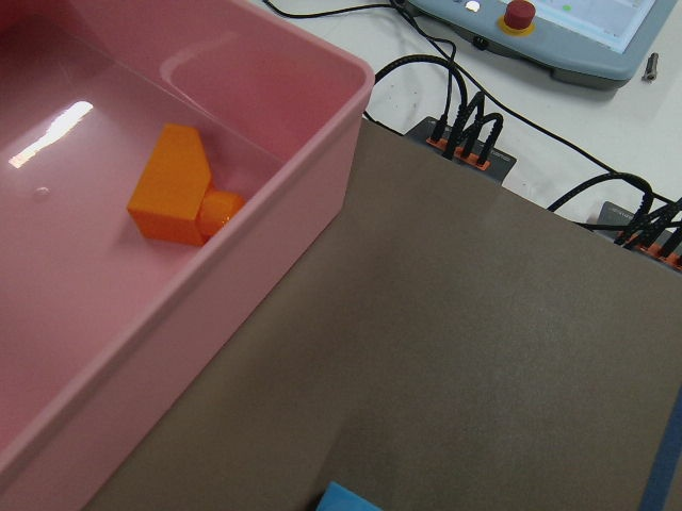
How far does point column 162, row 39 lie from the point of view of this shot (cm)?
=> 30.3 cm
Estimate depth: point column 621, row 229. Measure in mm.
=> 369 mm
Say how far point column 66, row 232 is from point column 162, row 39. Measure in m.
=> 0.131 m
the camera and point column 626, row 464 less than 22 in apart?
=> yes
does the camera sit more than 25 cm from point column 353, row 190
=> yes
